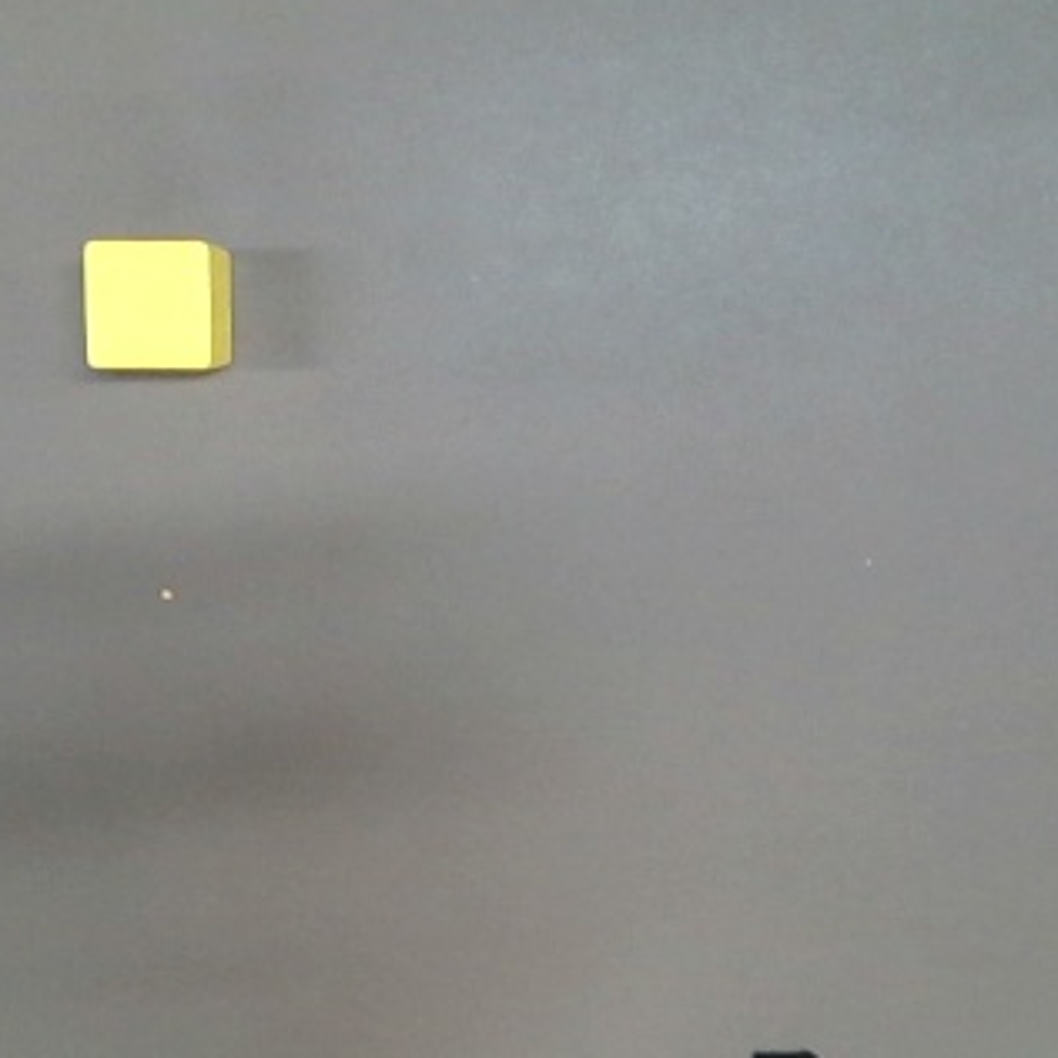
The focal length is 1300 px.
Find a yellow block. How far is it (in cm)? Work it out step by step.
Position in the image: (155, 292)
Edges: (85, 306), (229, 306)
Apparent span = 229 − 85 = 144 px
True span ≈ 5.6 cm
Depth = focal length × true span ÷ apparent span = 1300 × 5.6 ÷ 144 = 50.6 cm
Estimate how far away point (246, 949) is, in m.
0.618
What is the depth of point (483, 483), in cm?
57.1
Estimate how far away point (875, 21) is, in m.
0.530
